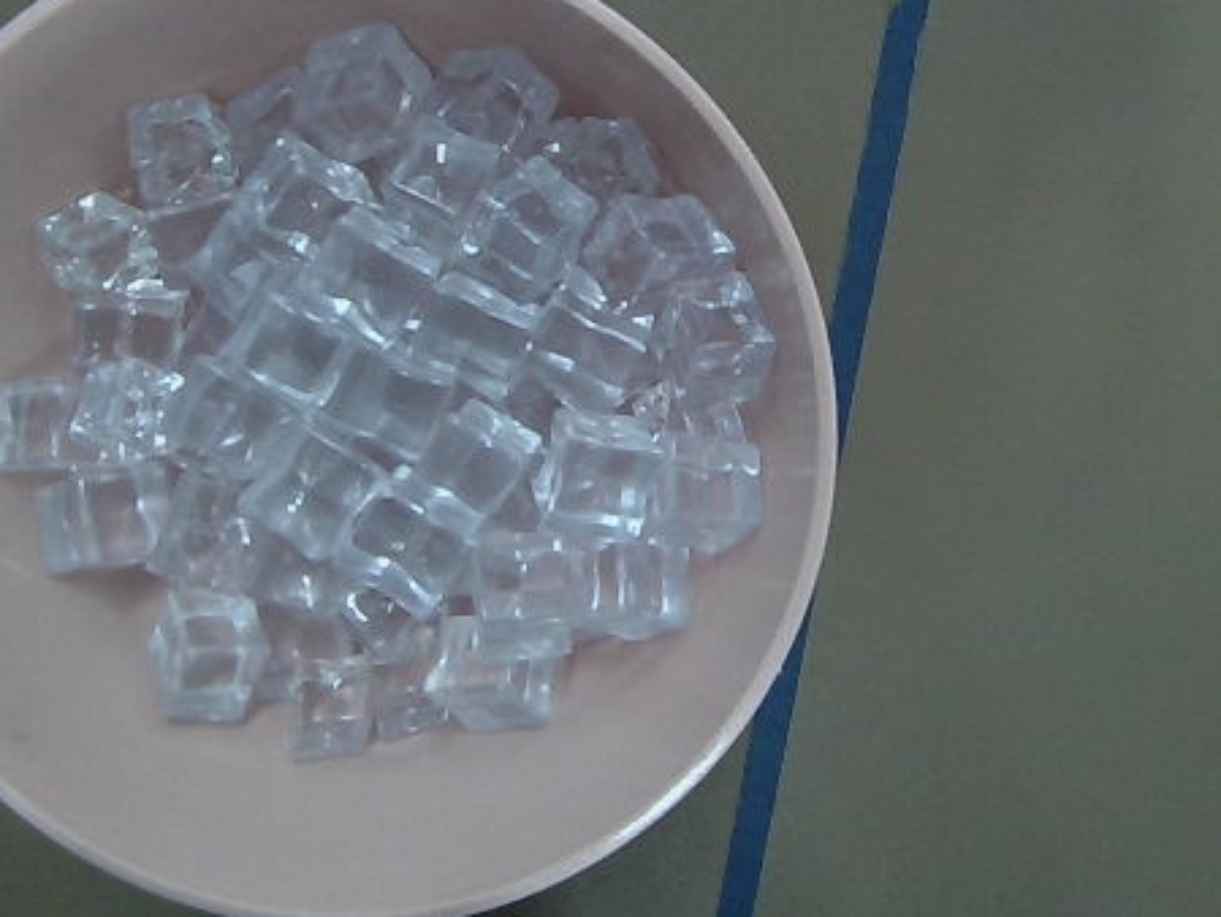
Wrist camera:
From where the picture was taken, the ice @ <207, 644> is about 12 inches away.
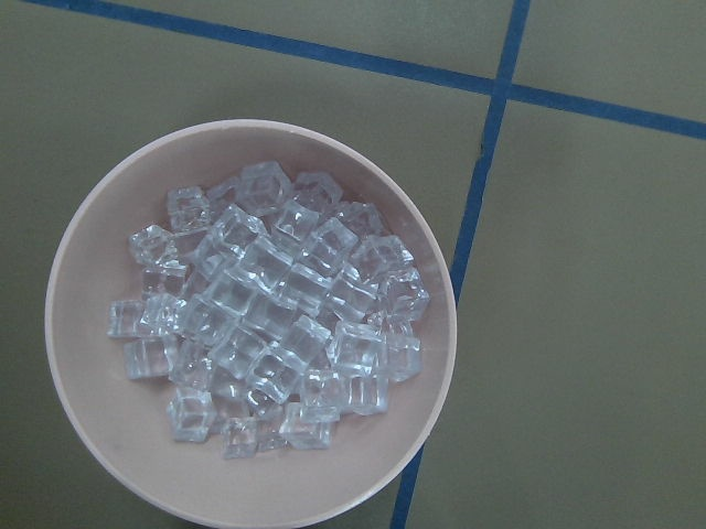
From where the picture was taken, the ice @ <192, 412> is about 12 inches away.
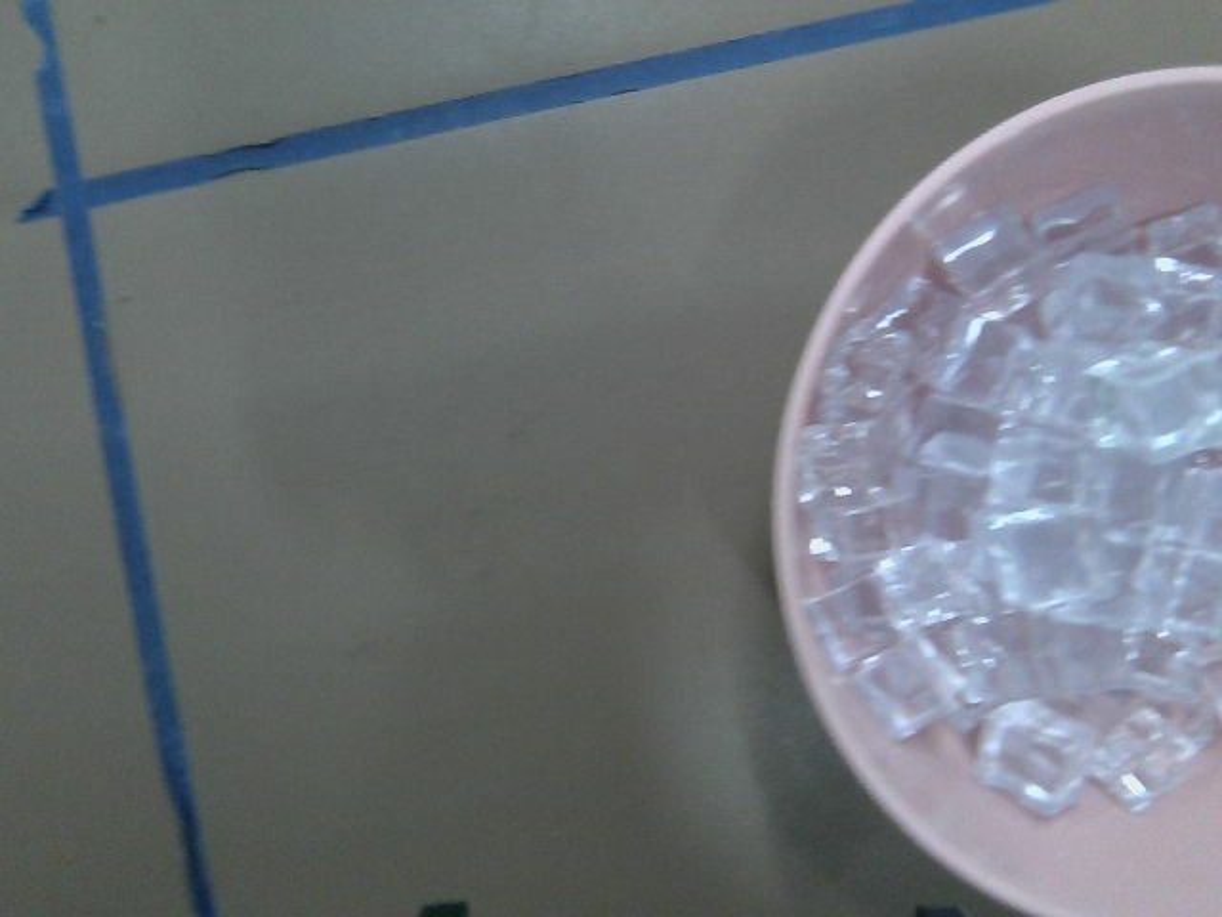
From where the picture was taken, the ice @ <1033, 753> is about 10 inches away.
